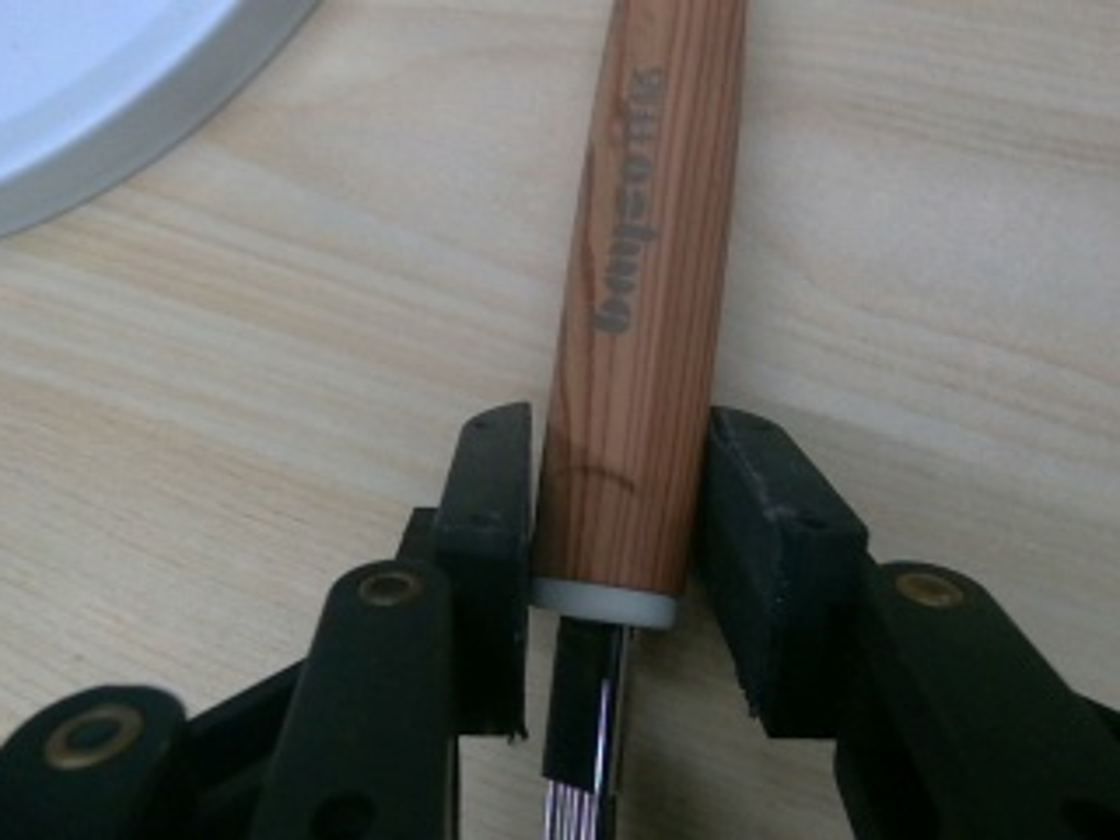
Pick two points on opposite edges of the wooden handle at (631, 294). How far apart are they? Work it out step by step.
Physical size ≈ 1.7 cm
Opposite edges: (568, 286), (717, 305)
Size in the image = √((717 - 568)² + (305 - 286)²) = 150 px
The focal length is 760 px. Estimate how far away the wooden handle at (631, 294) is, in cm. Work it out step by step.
Depth = focal length × physical size / size in the image = 760 × 1.7 / 150 = 8.6 cm
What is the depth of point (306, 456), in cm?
12.4
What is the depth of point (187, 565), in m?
0.12
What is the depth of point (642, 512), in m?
0.08
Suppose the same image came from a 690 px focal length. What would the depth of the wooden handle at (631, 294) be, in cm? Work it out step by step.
Depth = focal length × physical size / size in the image = 690 × 1.7 / 150 = 7.8 cm
